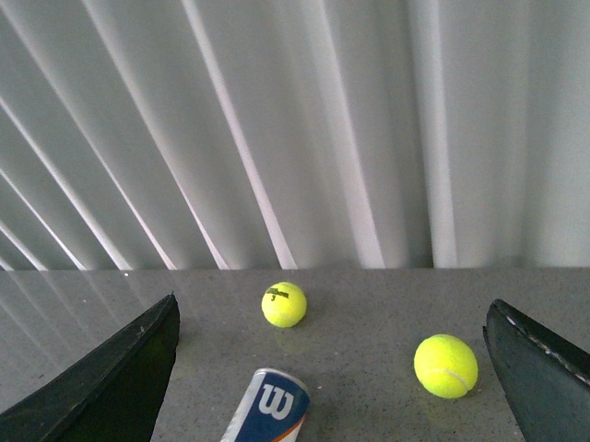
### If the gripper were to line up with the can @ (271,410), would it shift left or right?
Pretty sure it's left.

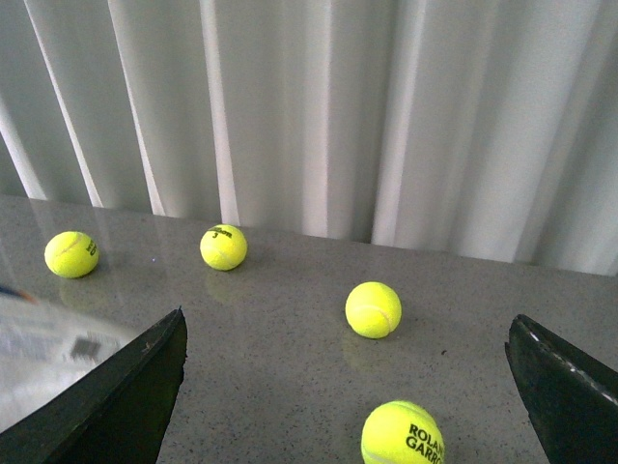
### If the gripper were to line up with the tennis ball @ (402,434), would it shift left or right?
Pretty sure it's right.

